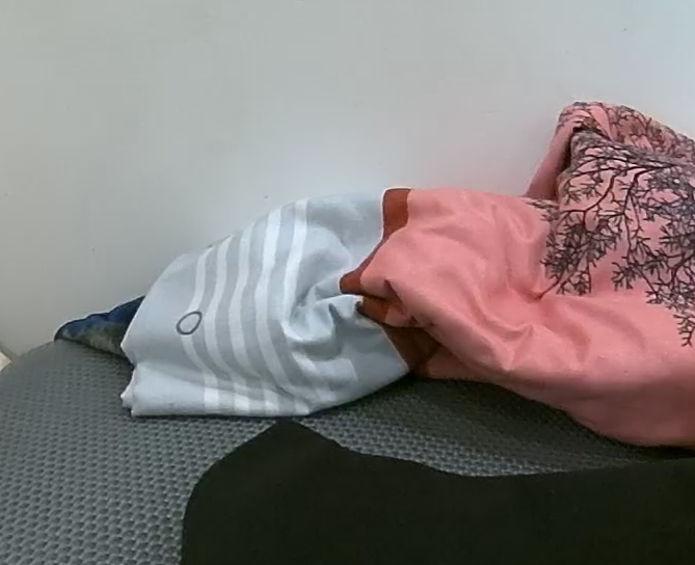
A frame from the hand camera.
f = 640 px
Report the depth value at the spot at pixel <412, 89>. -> The spot at pixel <412, 89> lies at roughly 0.424 m from the camera.
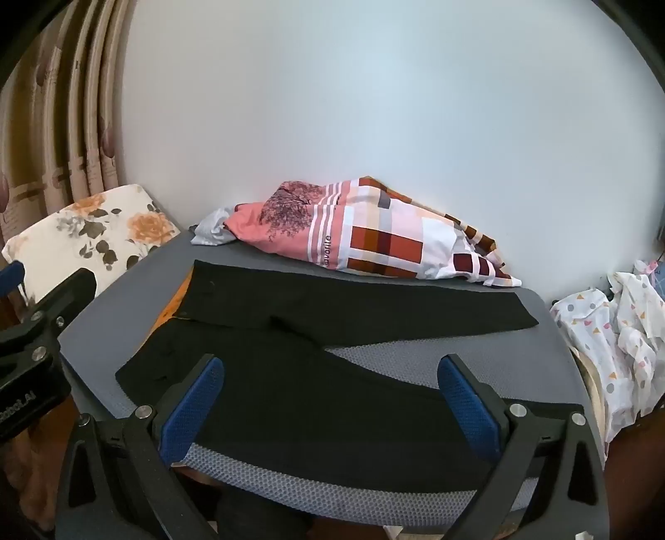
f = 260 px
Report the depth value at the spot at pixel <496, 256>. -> The spot at pixel <496, 256> lies at roughly 0.594 m from the camera.
